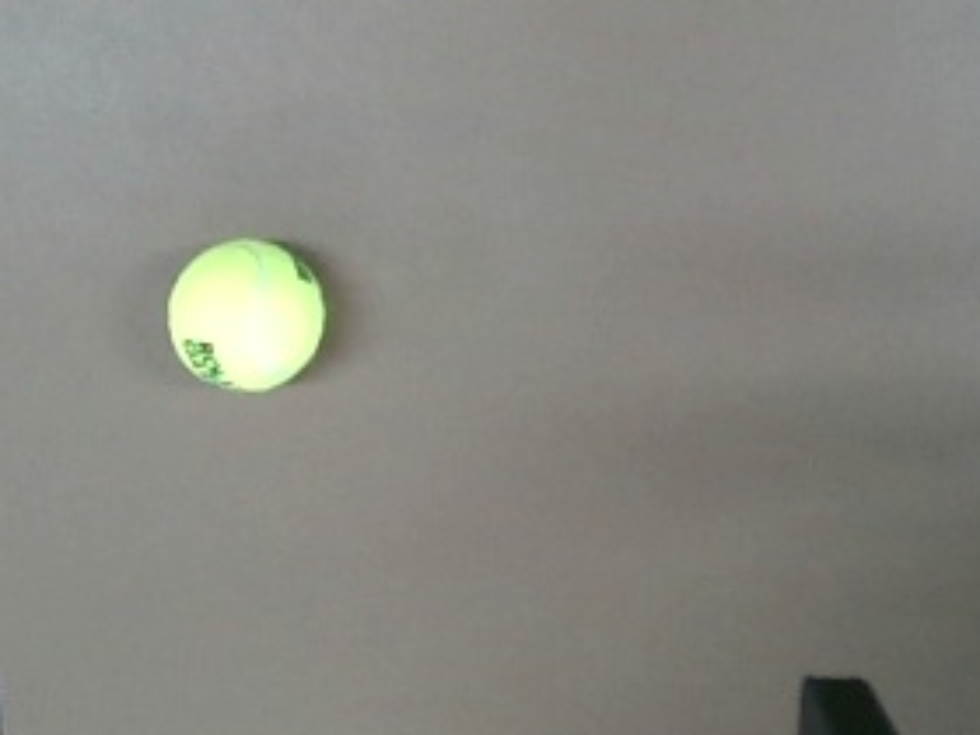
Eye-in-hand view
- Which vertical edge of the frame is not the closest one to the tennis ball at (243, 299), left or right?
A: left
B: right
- B
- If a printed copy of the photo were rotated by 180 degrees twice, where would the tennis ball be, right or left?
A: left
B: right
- A
